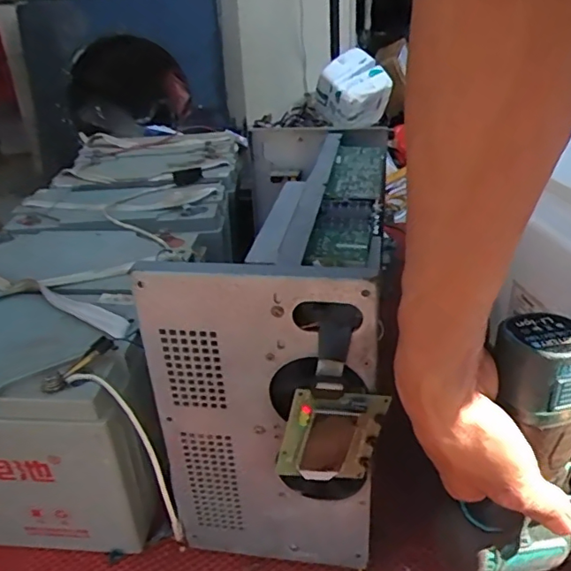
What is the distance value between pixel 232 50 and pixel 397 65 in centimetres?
59.8

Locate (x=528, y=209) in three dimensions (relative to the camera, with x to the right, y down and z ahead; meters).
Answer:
(0.125, -0.039, 0.277)

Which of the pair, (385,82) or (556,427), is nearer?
(556,427)

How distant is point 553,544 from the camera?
37.2 centimetres

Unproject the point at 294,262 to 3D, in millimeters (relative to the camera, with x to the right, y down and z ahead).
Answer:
(7, -17, 393)

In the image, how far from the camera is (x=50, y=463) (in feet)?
1.59

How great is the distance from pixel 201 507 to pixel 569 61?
18.09 inches

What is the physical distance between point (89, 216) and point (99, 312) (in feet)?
0.96

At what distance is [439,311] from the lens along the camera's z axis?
0.29m

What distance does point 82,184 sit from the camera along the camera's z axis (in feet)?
3.05

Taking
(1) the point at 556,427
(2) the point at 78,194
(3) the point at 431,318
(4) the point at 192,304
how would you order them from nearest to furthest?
(3) the point at 431,318
(1) the point at 556,427
(4) the point at 192,304
(2) the point at 78,194

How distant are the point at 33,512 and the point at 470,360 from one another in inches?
17.72

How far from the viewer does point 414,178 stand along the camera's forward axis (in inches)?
10.90

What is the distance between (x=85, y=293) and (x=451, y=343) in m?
0.43

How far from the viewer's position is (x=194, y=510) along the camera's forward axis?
1.685 ft

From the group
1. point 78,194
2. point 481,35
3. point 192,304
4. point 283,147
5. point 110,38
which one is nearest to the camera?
point 481,35

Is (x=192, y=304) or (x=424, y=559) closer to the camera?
(x=192, y=304)

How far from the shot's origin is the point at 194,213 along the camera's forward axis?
0.79m

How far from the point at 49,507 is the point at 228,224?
0.49m

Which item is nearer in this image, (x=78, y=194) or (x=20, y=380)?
(x=20, y=380)

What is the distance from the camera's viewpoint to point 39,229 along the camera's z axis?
779mm

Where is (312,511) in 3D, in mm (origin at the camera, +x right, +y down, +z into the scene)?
(24, 203, 485)

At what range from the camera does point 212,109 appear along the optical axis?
1359 millimetres
